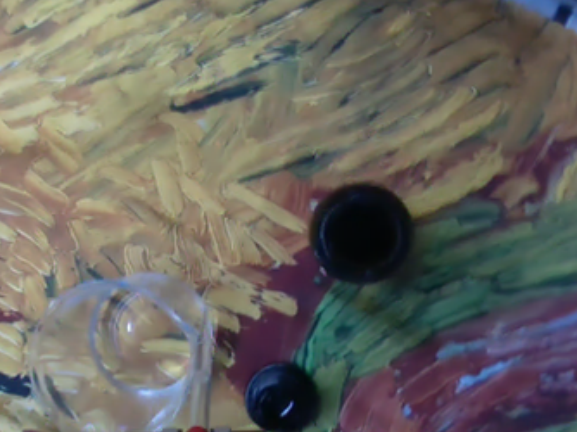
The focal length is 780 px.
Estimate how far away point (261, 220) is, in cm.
49.3
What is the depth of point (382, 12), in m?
0.481
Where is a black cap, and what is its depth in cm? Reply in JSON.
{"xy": [282, 394], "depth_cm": 47.4}
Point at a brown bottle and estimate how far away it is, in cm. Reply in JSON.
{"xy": [360, 234], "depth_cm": 39.0}
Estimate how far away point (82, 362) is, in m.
0.507
